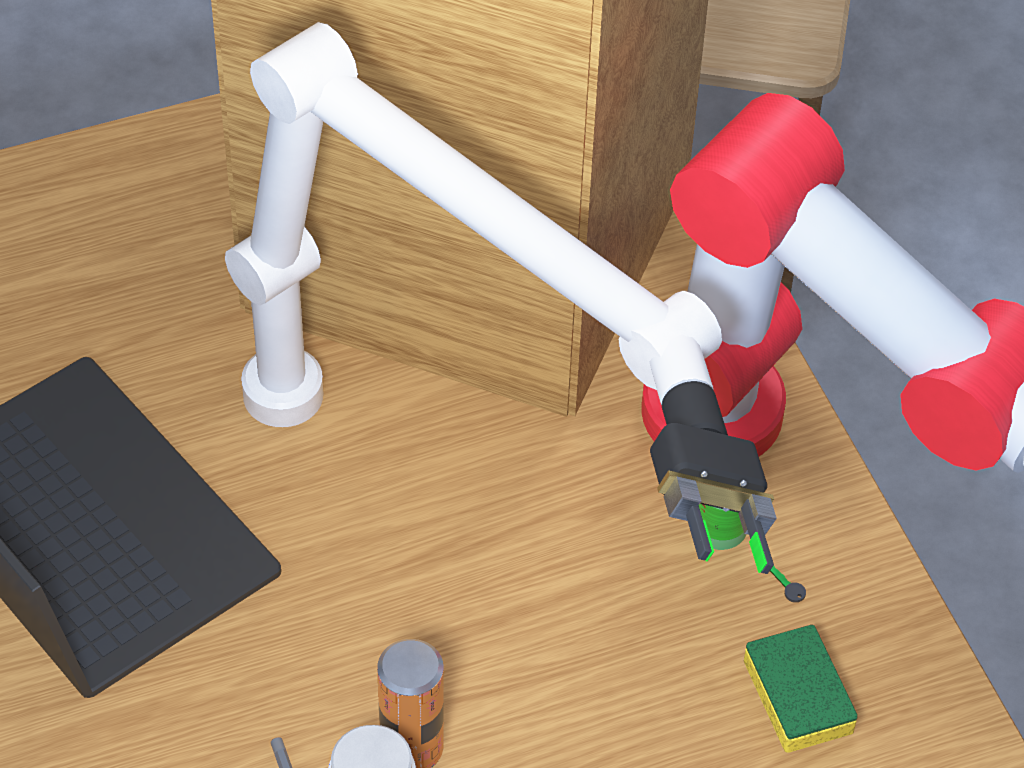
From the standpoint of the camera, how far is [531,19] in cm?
205.9

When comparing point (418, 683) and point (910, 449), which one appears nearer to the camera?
point (418, 683)

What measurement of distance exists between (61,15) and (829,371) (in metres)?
1.247

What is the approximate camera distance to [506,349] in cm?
239.2

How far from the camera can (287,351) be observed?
2.356m

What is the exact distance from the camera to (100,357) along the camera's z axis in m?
2.466

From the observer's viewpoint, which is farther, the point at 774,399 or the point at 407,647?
the point at 774,399

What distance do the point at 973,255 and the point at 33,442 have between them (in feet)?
5.300

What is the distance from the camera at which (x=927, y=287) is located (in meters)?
2.181

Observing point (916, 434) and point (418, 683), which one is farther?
point (916, 434)

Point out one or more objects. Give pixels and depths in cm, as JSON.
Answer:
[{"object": "sponge", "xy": [800, 688], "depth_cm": 222.7}, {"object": "key", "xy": [790, 587], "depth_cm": 231.9}]

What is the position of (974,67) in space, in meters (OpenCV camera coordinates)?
(0.667, -0.456, 3.805)

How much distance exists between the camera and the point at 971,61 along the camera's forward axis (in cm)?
381.3

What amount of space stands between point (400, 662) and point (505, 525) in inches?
10.94

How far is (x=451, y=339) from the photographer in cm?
241.2

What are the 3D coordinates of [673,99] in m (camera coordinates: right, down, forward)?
(0.148, -0.260, 2.415)

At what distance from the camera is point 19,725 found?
7.290 ft

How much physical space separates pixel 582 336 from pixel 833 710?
0.402m
